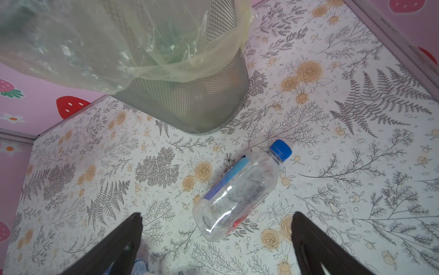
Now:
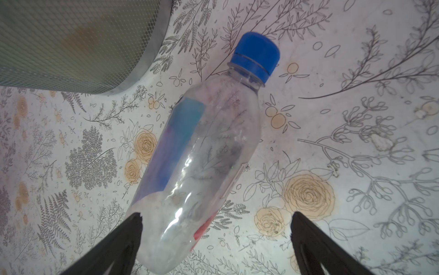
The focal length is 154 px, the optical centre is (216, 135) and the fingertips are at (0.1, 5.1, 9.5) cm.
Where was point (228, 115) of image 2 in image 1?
[259, 169]
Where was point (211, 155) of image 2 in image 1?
[244, 188]
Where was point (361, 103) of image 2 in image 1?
[326, 186]
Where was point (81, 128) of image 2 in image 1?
[161, 146]
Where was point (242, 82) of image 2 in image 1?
[272, 157]
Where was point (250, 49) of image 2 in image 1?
[279, 146]
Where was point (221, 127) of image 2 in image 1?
[254, 174]
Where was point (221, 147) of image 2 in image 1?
[250, 185]
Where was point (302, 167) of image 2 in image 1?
[294, 210]
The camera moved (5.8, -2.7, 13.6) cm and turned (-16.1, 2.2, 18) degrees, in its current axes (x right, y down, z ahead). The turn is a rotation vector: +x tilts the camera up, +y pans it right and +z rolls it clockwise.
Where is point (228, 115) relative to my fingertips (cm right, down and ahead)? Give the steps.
In image 1: (259, 169)
Lens distortion: small, but non-square pixels can throw off triangulation
Depth ≈ 10.0 cm
Right of the camera = (x - centre x) × depth / focal length = (228 - 216) × 10.0 / 154 = 0.8 cm
Down from the camera = (y - centre y) × depth / focal length = (115 - 135) × 10.0 / 154 = -1.3 cm
Offset = (right, down, depth) - fingertips = (0.8, -1.3, 10.0) - (0.1, 5.1, 9.5) = (0.7, -6.4, 0.5) cm
Would closing now pinch that exact spot? no
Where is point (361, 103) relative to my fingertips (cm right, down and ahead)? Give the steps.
In image 1: (326, 186)
Lens distortion: small
With the camera's turn undone = (326, 186) rotated by (16.1, -2.2, -18) degrees = (318, 108)
Disparity in x = 318 - 361 = -43 px
Pixels from centre = 318 - 216 = 102 px
Depth = (focal length × move right - pixels from centre × move ahead) / disparity = (154 × 5.8 - 102 × 13.6) / (-43) = (893.2 - 1387.2) / (-43) = -494 / (-43) = 11.5 cm
Right of the camera ≈ 10.8 cm
Down from the camera ≈ -2.2 cm
Offset = (right, down, depth) - fingertips = (10.8, -2.2, 11.5) - (0.1, 5.1, 9.5) = (10.7, -7.3, 2.0) cm
Would closing now pinch that exact spot? no
